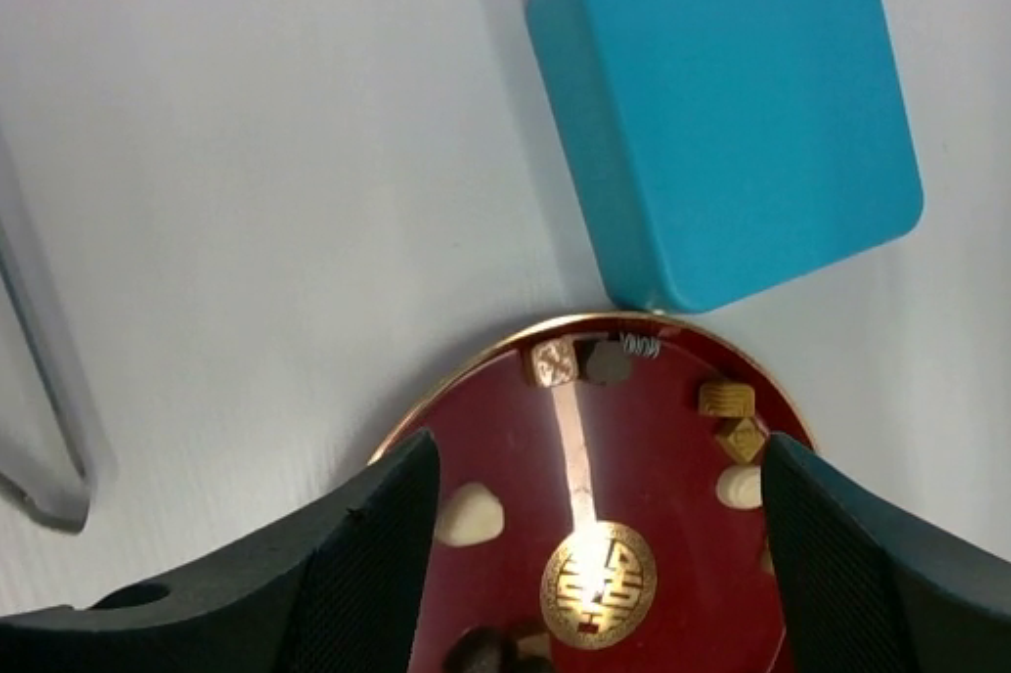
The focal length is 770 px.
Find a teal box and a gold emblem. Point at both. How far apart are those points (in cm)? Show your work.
Teal box: at (716, 47), depth: about 37.1 cm
Gold emblem: at (599, 582), depth: about 42.4 cm
Difference across the image: about 28.0 cm
Depth difference = 42.4 - 37.1 = 5.3 cm
Distance = sqrt(difference across the image^2 + depth difference^2) = sqrt(28.0^2 + 5.3^2) = 28.5 cm
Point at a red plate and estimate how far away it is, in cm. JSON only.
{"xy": [634, 439], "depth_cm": 43.1}
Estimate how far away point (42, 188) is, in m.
0.307
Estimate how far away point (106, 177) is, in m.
0.317
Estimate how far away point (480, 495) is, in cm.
38.4
